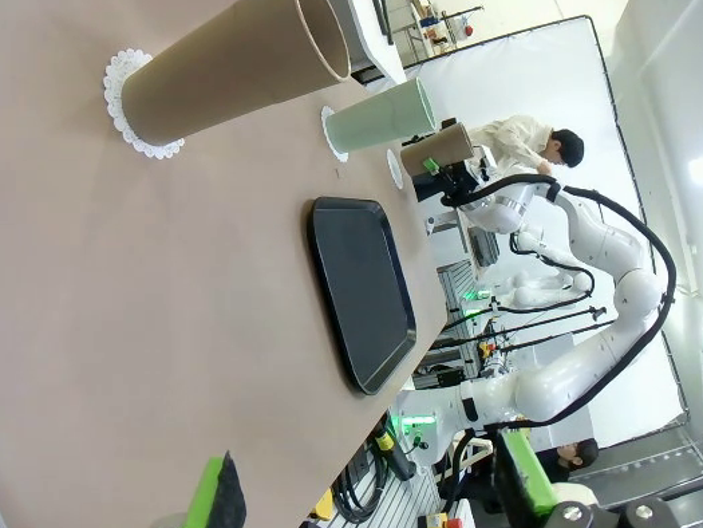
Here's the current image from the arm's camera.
> please estimate depth for the surface at (60, 152)
0.26 metres
> Can you tell how far the surface at (127, 248) is from the camera?
0.30 metres
> Is it the case that the surface at (591, 58) lies farther from the camera than the surface at (508, 7)? Reply YES or NO.
NO
> Give me the range from the camera to the surface at (275, 233).
0.50 metres
> distance camera the surface at (534, 77)
3.15 metres
> I want to know how far the surface at (675, 405) is from the camera.
3.06 metres
